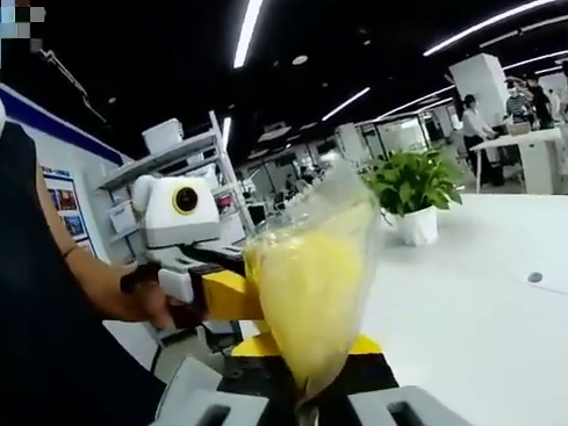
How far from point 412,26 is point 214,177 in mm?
3470

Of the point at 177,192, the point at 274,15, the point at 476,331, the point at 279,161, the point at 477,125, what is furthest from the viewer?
the point at 279,161

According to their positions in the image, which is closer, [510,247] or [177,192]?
[177,192]

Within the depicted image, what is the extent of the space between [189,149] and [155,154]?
0.377 meters

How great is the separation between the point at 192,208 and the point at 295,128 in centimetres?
595.1

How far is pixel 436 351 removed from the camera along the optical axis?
319 millimetres

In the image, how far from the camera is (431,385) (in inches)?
10.05

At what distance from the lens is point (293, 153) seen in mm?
5877

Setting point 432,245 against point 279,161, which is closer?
point 432,245

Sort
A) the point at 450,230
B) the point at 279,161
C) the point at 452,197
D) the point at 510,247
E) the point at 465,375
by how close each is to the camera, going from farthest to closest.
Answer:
the point at 279,161 → the point at 450,230 → the point at 452,197 → the point at 510,247 → the point at 465,375

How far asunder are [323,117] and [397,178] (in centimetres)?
560.7

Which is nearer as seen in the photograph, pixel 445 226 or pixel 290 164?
pixel 445 226

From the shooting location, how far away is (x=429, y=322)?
1.311 ft

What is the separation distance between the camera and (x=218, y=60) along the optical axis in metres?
2.544

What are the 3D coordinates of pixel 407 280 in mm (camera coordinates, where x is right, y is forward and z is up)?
(332, 587, -182)

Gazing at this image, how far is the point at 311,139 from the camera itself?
594.5 cm

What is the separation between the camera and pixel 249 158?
582.8 centimetres

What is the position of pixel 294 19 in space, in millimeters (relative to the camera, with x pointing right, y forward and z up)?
(49, 2113, 2181)

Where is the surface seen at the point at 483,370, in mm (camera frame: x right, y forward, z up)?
(300, 220, -243)

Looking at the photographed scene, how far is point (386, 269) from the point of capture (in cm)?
69.2

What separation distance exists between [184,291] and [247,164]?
19.149 feet

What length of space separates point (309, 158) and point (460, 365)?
583.9cm

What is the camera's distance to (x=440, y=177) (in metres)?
0.642
